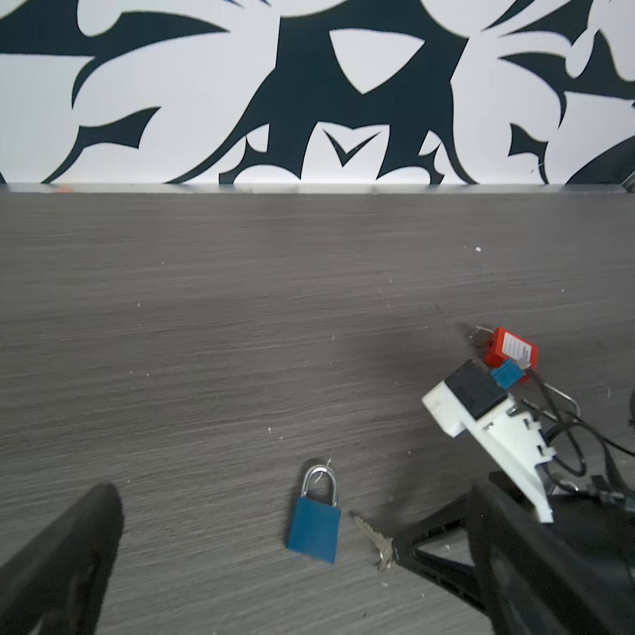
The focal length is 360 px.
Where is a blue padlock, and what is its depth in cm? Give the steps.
Location: (313, 538)
Edges: (295, 506), (340, 517)
Size in the image = √((340 - 295)² + (517 - 506)²) = 46 px
Actual size ≈ 3.6 cm
Depth = focal length · actual size / size in the image = 360 · 3.6 / 46 = 28.2 cm
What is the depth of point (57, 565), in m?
0.073
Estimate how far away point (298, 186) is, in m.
0.530
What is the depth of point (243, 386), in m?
0.338
